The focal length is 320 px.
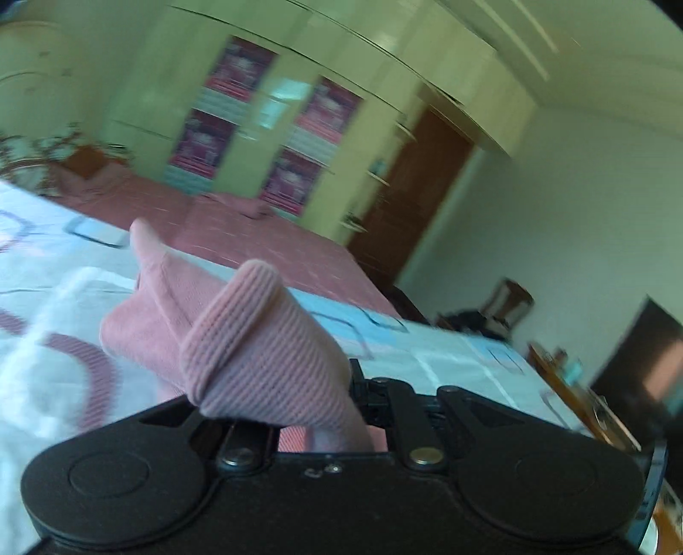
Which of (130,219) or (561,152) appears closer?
(130,219)

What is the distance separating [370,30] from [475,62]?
104.6cm

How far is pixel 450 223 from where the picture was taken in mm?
3329

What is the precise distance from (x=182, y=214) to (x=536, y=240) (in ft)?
8.607

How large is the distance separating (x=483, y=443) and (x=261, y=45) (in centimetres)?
249.2

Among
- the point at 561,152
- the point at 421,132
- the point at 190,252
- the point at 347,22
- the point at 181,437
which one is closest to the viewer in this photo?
the point at 181,437

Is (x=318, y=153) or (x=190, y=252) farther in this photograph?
(x=318, y=153)

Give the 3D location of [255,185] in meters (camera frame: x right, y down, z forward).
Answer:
(-0.591, -0.789, 2.256)

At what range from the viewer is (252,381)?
0.070 metres

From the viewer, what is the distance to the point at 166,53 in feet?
5.030

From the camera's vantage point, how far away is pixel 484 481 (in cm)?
4.9

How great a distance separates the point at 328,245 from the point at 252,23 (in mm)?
1737

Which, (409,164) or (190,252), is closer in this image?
(190,252)

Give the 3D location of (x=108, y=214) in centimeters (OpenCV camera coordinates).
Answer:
(-90.0, -30.2, 100.6)

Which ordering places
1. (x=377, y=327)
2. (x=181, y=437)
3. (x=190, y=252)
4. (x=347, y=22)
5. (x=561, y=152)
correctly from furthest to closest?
(x=561, y=152) > (x=347, y=22) > (x=190, y=252) > (x=377, y=327) > (x=181, y=437)

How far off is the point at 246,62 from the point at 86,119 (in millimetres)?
1166

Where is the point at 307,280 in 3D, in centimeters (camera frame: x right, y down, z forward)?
(-10.5, -3.9, 126.6)

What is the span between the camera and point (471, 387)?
0.558 metres

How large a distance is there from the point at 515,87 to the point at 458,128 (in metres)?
0.818

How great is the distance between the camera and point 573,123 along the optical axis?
2062 millimetres

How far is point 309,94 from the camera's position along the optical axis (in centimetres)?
202.3

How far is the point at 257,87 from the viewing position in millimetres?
1888

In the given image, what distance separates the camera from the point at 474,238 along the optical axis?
2972 mm
